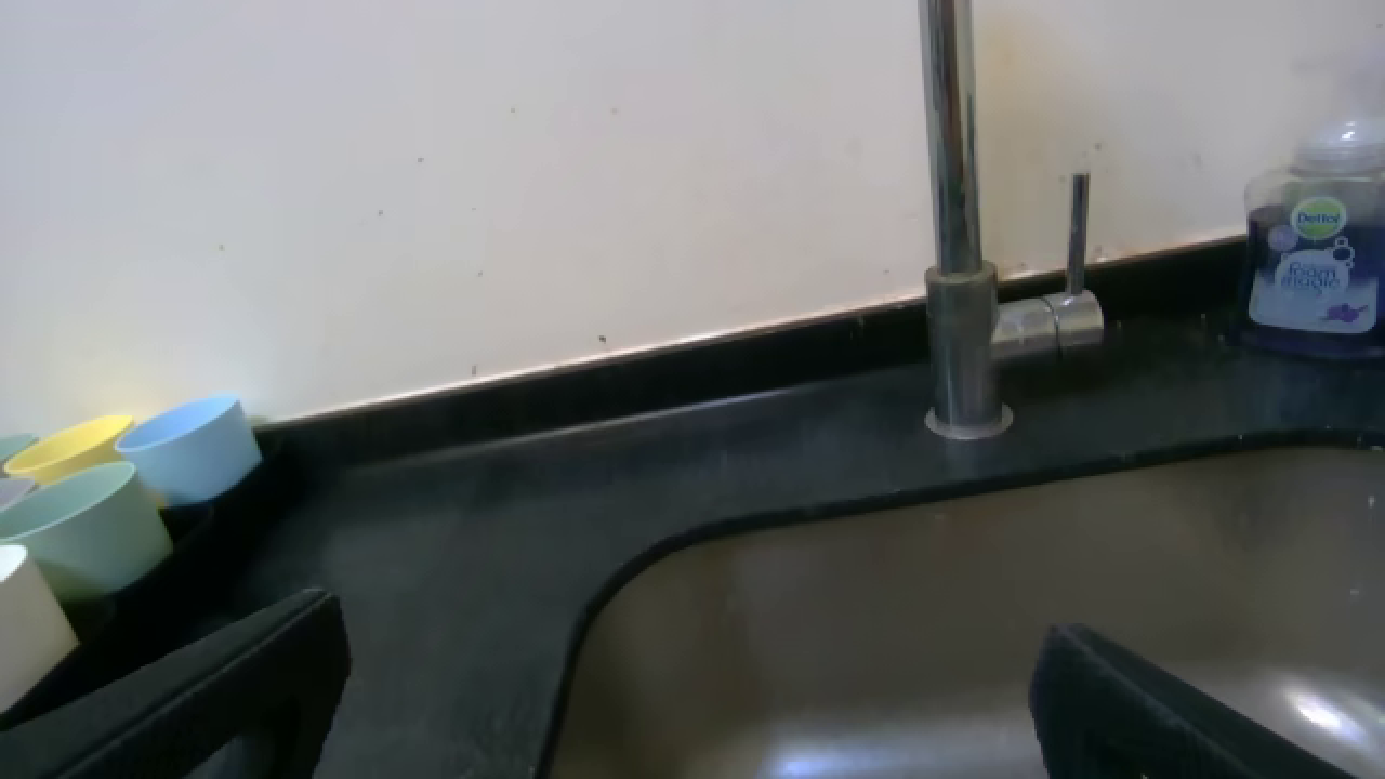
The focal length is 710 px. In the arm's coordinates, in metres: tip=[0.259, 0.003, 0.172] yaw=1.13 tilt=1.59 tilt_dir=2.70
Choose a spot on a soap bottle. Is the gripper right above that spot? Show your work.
Soap bottle: pixel (1314, 202)
Spot straight below the gripper: below the image
Gap right in the image ≈ 0.309 m
Gap up in the image ≈ 0.311 m
Image right, in the arm's axes = (cos(yaw), sin(yaw)) = (cos(1.13), sin(1.13)) = (0.427, 0.904)
Image up, in the arm's axes = (-sin(yaw), cos(yaw)) = (-0.904, 0.427)
Move = gap right × image right + gap up × image up = 0.309 × (0.427, 0.904) + 0.311 × (-0.904, 0.427) = (-0.149, 0.412) m
New position = tip + move = (0.259, 0.003) + (-0.149, 0.412) = (0.110, 0.415) m
Length of the move = √((-0.149)² + 0.412²) = 0.438 m
Lined up (within 0.02 m)? 0.438 ≥ 0.02, so no
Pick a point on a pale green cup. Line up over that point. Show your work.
Pale green cup: pixel (89, 526)
Spot straight below the gripper: below the image
Gap right in the image ≈ -0.367 m
Gap up in the image ≈ 0.233 m
Image right, in the arm's axes = (cos(yaw), sin(yaw)) = (cos(1.13), sin(1.13)) = (0.427, 0.904)
Image up, in the arm's axes = (-sin(yaw), cos(yaw)) = (-0.904, 0.427)
Move = gap right × image right + gap up × image up = -0.367 × (0.427, 0.904) + 0.233 × (-0.904, 0.427) = (-0.367, -0.232) m
New position = tip + move = (0.259, 0.003) + (-0.367, -0.232) = (-0.108, -0.229) m
Length of the move = √((-0.367)² + (-0.232)²) = 0.434 m
Lined up before the move (within 0.02 m)? 0.434 ≥ 0.02, so no
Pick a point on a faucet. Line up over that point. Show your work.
Faucet: pixel (987, 334)
Spot straight below the gripper: below the image
Gap right in the image ≈ 0.129 m
Gap up in the image ≈ 0.279 m
Image right, in the arm's axes = (cos(yaw), sin(yaw)) = (cos(1.13), sin(1.13)) = (0.427, 0.904)
Image up, in the arm's axes = (-sin(yaw), cos(yaw)) = (-0.904, 0.427)
Move = gap right × image right + gap up × image up = 0.129 × (0.427, 0.904) + 0.279 × (-0.904, 0.427) = (-0.197, 0.236) m
New position = tip + move = (0.259, 0.003) + (-0.197, 0.236) = (0.062, 0.239) m
Length of the move = √((-0.197)² + 0.236²) = 0.307 m
Lined up before the move (within 0.02 m)? 0.307 ≥ 0.02, so no
